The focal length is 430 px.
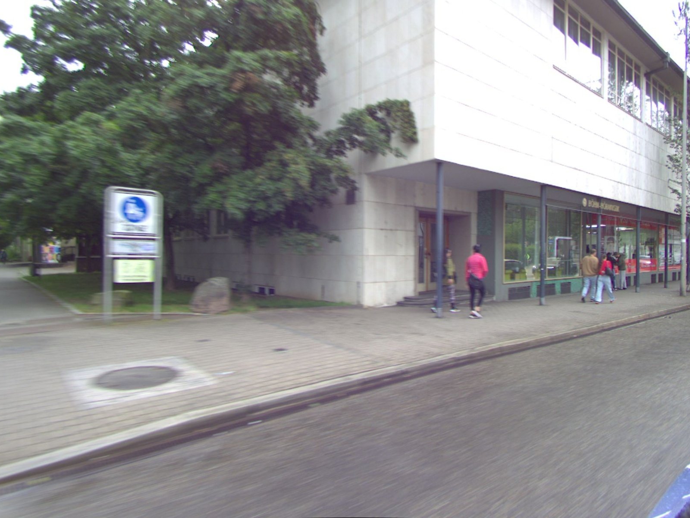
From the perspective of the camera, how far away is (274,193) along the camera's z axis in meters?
8.97

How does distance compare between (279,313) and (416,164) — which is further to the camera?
(416,164)

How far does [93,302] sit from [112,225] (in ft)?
8.63

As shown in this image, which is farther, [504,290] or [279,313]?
[504,290]

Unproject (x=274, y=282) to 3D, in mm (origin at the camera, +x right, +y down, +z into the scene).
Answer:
(-2484, 810, 15202)

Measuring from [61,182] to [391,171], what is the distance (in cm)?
873

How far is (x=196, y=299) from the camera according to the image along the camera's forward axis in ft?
29.9

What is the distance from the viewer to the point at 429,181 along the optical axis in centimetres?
1298

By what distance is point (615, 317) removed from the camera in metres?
10.3

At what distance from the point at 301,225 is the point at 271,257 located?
14.8 ft

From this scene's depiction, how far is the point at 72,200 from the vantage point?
11.9m

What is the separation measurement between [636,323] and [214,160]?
1051cm

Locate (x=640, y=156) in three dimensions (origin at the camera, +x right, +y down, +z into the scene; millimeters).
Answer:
(12454, -4155, 17653)

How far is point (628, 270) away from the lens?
21.6 metres

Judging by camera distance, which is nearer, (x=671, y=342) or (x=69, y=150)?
(x=671, y=342)

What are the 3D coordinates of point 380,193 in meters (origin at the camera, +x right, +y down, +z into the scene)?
(0.98, -1.72, 11.67)

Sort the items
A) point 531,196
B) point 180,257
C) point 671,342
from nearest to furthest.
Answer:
point 671,342, point 531,196, point 180,257

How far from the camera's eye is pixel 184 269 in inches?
889

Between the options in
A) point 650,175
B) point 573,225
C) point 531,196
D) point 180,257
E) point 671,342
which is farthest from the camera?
point 180,257

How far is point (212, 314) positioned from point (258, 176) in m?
2.89

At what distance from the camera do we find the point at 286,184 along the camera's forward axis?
867 centimetres

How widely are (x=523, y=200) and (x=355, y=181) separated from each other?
25.0 feet

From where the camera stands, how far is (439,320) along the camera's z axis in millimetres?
9180
